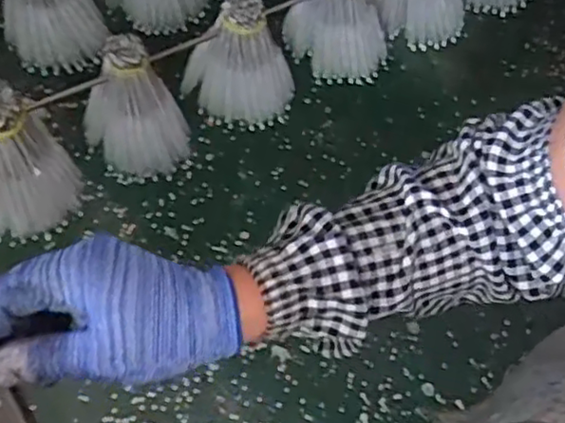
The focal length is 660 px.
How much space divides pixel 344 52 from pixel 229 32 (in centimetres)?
12.5

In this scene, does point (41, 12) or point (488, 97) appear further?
point (488, 97)

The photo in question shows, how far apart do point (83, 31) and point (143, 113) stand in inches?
5.08

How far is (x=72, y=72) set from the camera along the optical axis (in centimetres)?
57.3

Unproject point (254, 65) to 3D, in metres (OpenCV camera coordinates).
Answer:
(-0.023, -0.118, 0.531)

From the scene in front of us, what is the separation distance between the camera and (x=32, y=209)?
0.485 metres

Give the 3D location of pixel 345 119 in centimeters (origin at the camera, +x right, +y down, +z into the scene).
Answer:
(8.7, -12.8, 90.5)

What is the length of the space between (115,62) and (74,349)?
210 mm

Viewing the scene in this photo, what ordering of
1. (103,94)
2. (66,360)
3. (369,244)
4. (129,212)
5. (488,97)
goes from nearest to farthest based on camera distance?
(66,360) < (369,244) < (103,94) < (129,212) < (488,97)

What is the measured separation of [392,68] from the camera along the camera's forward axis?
0.955 meters

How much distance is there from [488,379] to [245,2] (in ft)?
1.620

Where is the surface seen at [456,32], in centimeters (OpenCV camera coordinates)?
(16.6, -17.0, 61.7)

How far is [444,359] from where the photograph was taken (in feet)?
2.461

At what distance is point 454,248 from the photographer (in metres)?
0.419

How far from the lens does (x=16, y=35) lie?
0.565m

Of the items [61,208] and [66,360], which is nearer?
[66,360]

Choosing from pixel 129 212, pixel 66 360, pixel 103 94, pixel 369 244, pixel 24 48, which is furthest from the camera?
pixel 129 212

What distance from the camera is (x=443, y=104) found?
93.4 cm

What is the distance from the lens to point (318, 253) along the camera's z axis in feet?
1.284

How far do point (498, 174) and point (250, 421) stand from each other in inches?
17.09

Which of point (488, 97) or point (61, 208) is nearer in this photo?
point (61, 208)

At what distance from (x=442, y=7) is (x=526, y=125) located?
0.800 ft

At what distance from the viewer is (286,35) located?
0.607 metres
